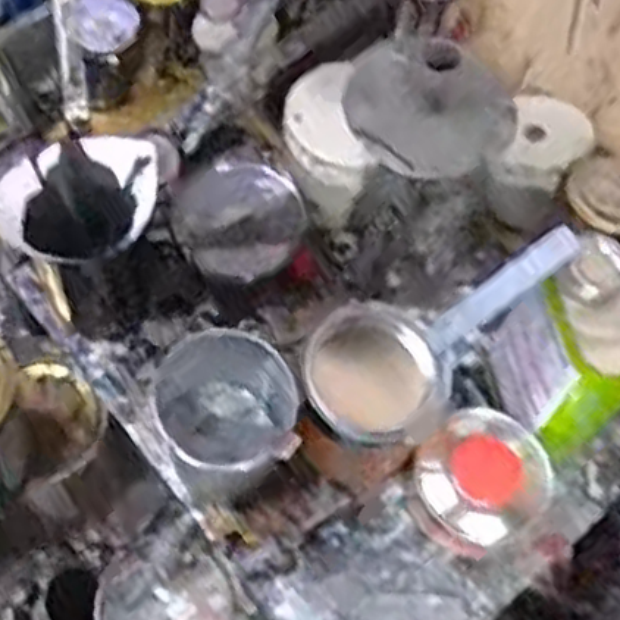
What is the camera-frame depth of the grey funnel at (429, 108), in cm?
62.7
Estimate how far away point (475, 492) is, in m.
0.728
